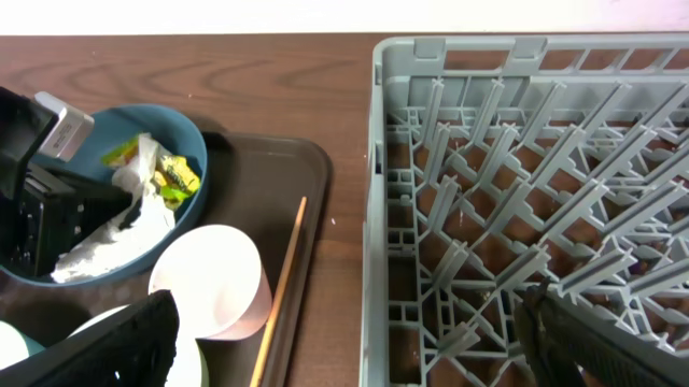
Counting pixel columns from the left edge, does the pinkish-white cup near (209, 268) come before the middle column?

Yes

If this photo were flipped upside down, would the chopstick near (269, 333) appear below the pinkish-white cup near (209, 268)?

No

